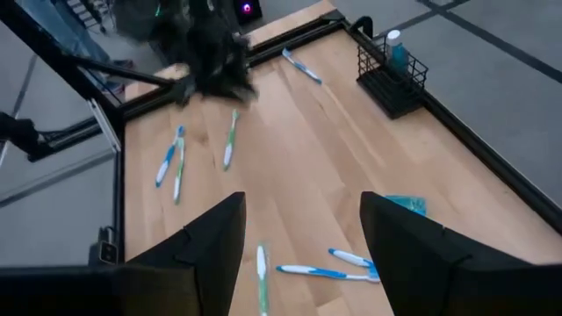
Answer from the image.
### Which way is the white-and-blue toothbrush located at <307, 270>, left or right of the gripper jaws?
right

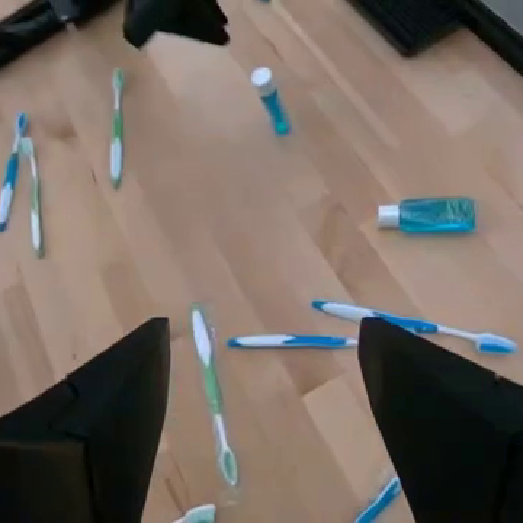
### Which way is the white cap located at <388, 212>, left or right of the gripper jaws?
right

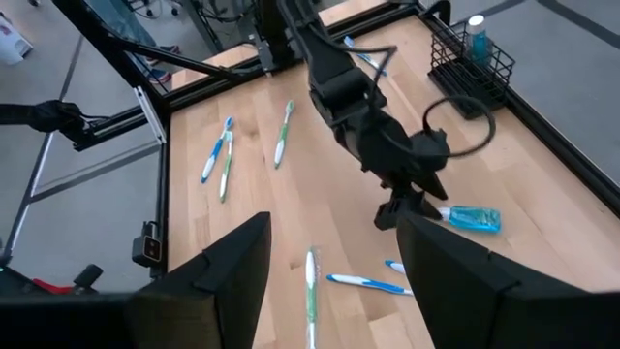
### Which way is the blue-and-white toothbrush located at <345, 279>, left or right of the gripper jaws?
right

